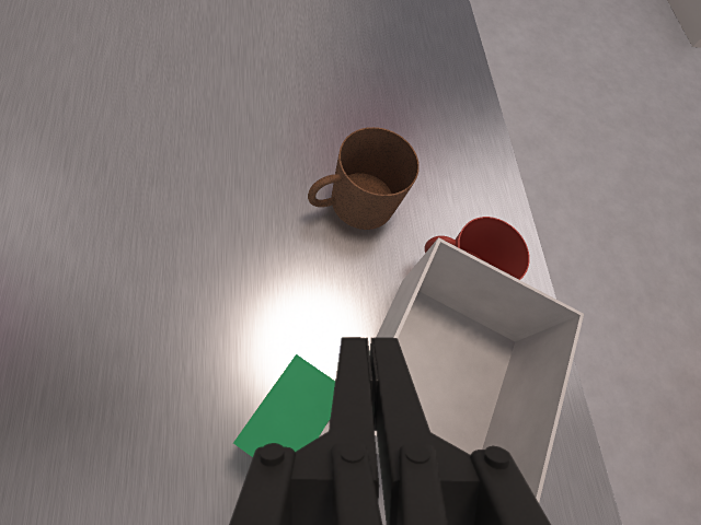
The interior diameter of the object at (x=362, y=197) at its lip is 9.6 cm.
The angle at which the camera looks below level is 65 deg.
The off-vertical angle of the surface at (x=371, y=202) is 2 deg.
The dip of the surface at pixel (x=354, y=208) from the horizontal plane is 87 deg.
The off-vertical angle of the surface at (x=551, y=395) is 0 deg.
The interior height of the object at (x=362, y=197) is 9.1 cm.
